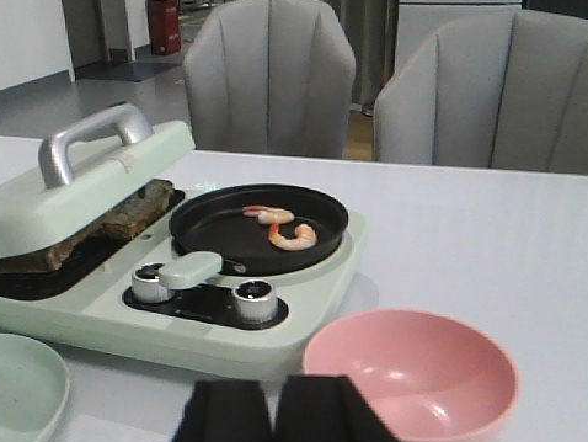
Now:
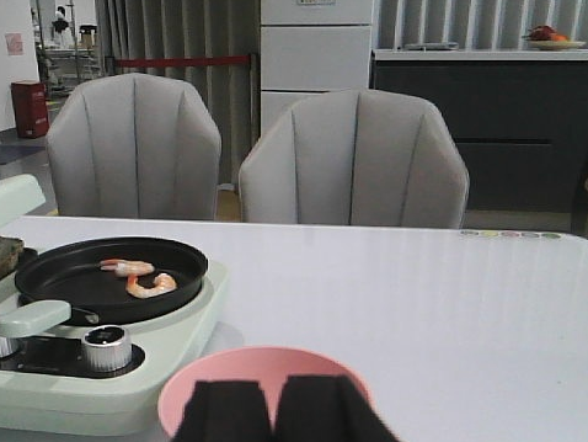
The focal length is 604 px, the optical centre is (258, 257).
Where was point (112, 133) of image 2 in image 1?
[246, 58]
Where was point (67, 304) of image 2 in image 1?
[219, 257]
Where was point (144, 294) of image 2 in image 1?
[286, 246]
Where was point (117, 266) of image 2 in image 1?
[259, 213]
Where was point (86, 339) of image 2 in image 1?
[237, 292]
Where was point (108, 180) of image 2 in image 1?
[240, 106]
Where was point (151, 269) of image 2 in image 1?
[292, 217]
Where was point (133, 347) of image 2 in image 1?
[278, 301]
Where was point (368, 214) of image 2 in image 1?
[513, 152]
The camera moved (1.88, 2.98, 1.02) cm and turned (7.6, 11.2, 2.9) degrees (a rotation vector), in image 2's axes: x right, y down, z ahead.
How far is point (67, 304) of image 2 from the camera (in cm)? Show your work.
In image 1: (219, 257)
Lens distortion: small
Corrected for the turn = (219, 257) rotated by (-7.6, -11.2, -2.9) degrees = (98, 344)
Parallax in y = 344 - 304 = 40 px
Pixels from centre = 344 - 257 = 87 px
Depth = (focal length * move down - pixels from centre * move ahead) / parallax = (604 * 2.98 - 87 * 1.02) / 40 = (1799.92 - 88.74) / 40 = 1711.18 / 40 = 42.8 cm
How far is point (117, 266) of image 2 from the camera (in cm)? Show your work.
In image 1: (259, 213)
Lens distortion: small
Corrected for the turn = (259, 213) rotated by (-7.6, -11.2, -2.9) degrees = (139, 296)
Parallax in y = 296 - 266 = 30 px
Pixels from centre = 296 - 257 = 39 px
Depth = (focal length * move down - pixels from centre * move ahead) / parallax = (604 * 2.98 - 39 * 1.02) / 30 = (1799.92 - 39.78) / 30 = 1760.14 / 30 = 58.7 cm
